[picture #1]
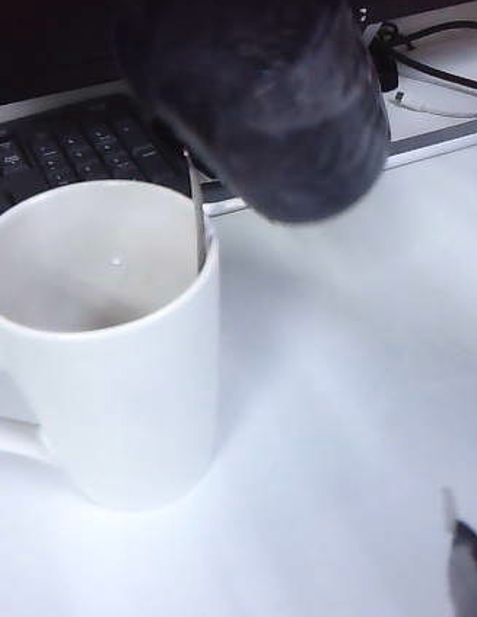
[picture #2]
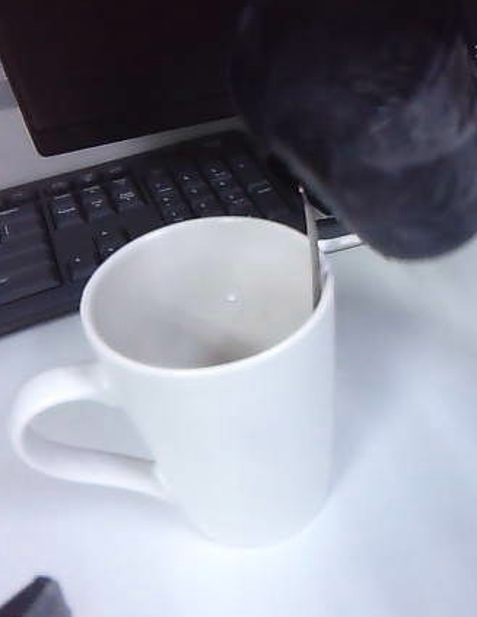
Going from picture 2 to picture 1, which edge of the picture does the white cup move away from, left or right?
right

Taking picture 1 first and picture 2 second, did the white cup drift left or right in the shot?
right

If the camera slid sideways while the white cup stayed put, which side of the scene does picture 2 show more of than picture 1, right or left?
left

